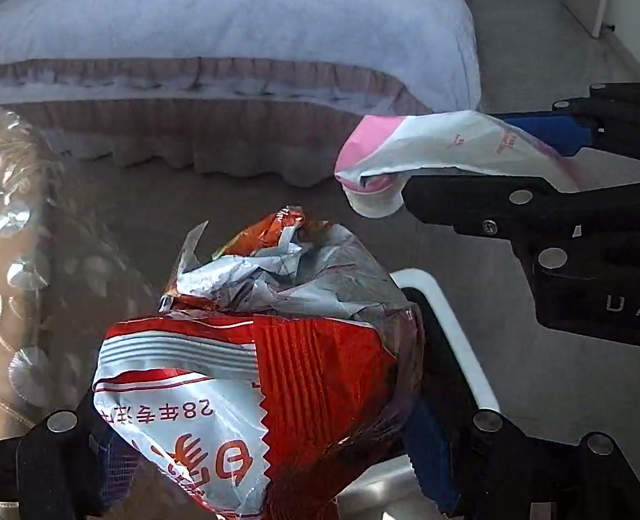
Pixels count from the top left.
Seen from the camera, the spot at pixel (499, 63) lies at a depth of 56 inches.
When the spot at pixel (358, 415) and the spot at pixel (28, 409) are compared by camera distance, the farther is the spot at pixel (28, 409).
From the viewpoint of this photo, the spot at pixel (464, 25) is 23 inches away.
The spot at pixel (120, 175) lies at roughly 40 inches from the camera.
